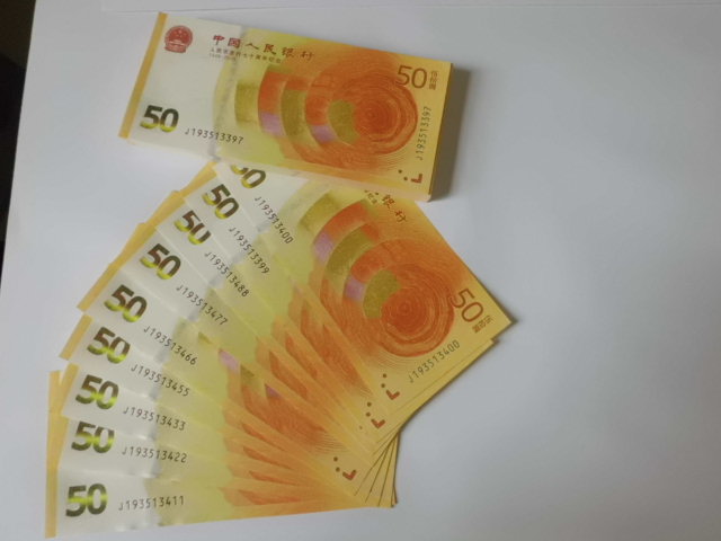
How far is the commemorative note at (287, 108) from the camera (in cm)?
26.8
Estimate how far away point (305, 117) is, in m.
0.263
